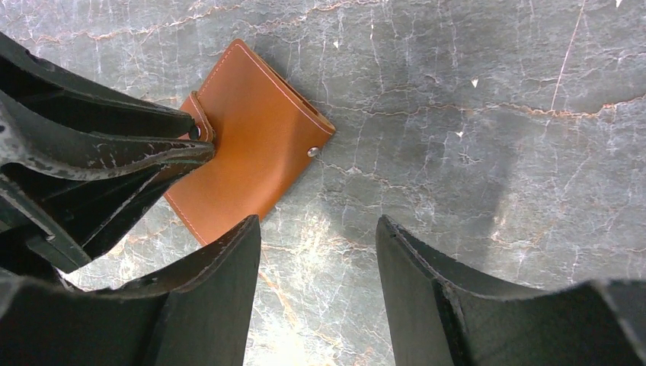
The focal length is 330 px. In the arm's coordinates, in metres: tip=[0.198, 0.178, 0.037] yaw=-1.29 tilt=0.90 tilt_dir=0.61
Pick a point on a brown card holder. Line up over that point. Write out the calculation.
Brown card holder: pixel (267, 126)
Going straight down, the gripper lands at: (340, 212)
Gap right in the image ≈ -0.037 m
Gap up in the image ≈ 0.046 m
Image right, in the arm's axes = (cos(yaw), sin(yaw)) = (cos(-1.29), sin(-1.29)) = (0.277, -0.961)
Image up, in the arm's axes = (-sin(yaw), cos(yaw)) = (0.961, 0.277)
Move = gap right * image right + gap up * image up = -0.037 * (0.277, -0.961) + 0.046 * (0.961, 0.277) = (0.034, 0.048) m
New position = tip + move = (0.198, 0.178) + (0.034, 0.048) = (0.232, 0.226) m
Length of the move = sqrt(0.034^2 + 0.048^2) = 0.059 m
Lined up to begin with (within 0.02 m)? 0.059 >= 0.02, so no
